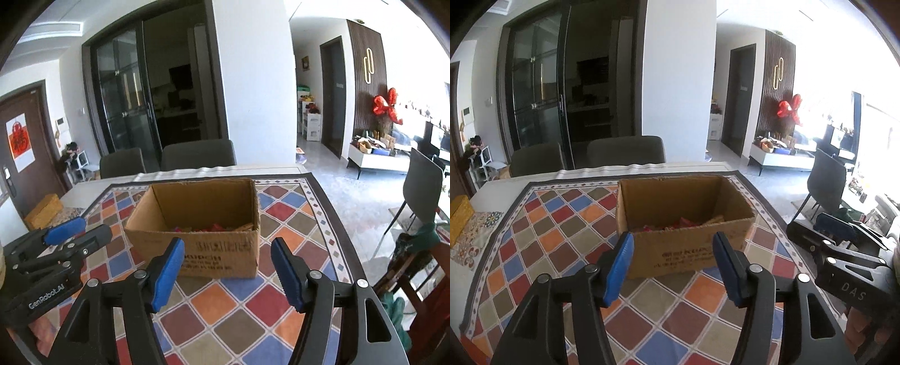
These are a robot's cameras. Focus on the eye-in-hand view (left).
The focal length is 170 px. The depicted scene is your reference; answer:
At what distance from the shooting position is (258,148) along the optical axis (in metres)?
1.477

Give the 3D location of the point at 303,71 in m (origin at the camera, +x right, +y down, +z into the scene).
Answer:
(1.839, -2.960, 3.127)

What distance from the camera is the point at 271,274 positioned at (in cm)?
32.1

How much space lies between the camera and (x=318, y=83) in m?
2.620

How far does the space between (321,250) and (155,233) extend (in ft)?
1.157

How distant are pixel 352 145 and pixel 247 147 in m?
1.624

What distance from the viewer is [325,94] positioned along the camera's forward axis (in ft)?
8.393

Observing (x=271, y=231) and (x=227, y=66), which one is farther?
(x=227, y=66)

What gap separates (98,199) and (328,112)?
3.719 meters

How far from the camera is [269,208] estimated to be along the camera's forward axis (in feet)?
1.631

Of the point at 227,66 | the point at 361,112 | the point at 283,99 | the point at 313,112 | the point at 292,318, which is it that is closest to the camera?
the point at 292,318

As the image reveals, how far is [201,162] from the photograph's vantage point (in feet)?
2.646

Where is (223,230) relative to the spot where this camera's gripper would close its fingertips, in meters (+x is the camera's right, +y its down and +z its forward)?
(-0.011, 0.050, 0.269)

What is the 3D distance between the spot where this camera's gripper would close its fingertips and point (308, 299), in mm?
79

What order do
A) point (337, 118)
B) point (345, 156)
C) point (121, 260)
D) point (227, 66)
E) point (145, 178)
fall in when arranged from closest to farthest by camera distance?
point (121, 260)
point (145, 178)
point (227, 66)
point (345, 156)
point (337, 118)

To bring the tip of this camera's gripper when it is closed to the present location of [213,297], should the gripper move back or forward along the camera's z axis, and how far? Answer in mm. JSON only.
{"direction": "forward", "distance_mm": 161}

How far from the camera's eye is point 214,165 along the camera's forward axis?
2.631 feet

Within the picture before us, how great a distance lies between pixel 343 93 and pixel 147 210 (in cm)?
318.0

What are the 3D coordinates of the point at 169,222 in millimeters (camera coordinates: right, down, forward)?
(-151, 76, 433)

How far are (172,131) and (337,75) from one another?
3.408 metres

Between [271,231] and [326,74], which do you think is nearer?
[271,231]

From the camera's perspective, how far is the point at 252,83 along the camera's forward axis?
1.168 metres

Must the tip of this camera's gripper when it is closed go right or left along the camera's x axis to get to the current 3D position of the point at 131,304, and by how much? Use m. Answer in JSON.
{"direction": "left", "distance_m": 0.040}

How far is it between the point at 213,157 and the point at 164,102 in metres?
3.235

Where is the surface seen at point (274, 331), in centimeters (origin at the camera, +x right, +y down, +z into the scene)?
(7.9, 23.5, 21.8)

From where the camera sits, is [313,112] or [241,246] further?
[313,112]

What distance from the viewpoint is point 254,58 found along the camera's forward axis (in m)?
1.041
